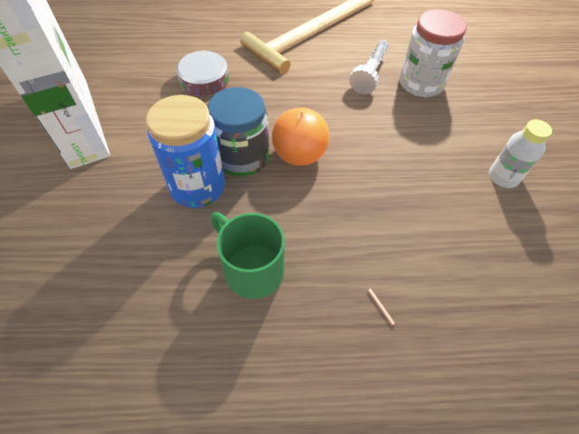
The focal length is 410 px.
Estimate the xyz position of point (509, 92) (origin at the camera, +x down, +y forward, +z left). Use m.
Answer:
(-0.216, 0.706, -0.382)

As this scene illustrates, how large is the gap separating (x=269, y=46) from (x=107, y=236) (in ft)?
1.418

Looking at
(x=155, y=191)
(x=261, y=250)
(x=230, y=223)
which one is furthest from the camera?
(x=155, y=191)

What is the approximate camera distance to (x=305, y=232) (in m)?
0.547

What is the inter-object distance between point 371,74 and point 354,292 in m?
0.365

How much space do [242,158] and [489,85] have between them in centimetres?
47.2

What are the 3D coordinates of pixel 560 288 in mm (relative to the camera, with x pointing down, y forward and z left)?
(90, 508, -338)

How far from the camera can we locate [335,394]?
43.8cm

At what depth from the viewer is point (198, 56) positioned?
69.3cm

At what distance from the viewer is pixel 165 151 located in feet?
1.530

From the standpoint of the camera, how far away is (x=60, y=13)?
0.818 m

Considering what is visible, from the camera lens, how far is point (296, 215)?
1.843 ft

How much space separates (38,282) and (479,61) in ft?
2.615

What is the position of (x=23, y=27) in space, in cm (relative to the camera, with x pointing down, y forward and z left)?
(-20.1, 43.2, 28.2)

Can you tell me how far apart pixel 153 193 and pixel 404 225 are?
0.355 metres

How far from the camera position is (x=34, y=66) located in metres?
0.467

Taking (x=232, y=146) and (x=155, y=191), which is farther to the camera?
(x=155, y=191)

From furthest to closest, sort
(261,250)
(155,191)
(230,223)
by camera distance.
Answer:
(155,191)
(261,250)
(230,223)

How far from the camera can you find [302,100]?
0.688m

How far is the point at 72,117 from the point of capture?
538 mm

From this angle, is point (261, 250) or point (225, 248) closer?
point (225, 248)

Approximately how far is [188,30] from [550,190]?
69.1 cm

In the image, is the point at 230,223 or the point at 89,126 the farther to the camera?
the point at 89,126
